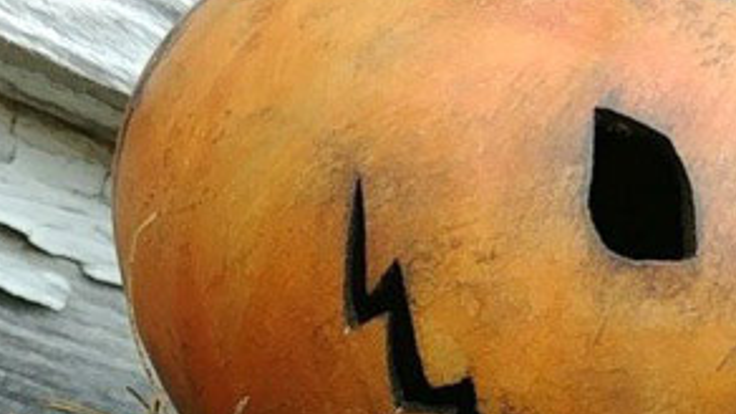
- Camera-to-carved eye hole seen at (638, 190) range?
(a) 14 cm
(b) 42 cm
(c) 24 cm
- b
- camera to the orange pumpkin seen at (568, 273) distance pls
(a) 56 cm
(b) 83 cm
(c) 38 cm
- c
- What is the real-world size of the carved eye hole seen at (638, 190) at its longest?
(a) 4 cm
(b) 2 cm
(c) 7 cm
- b
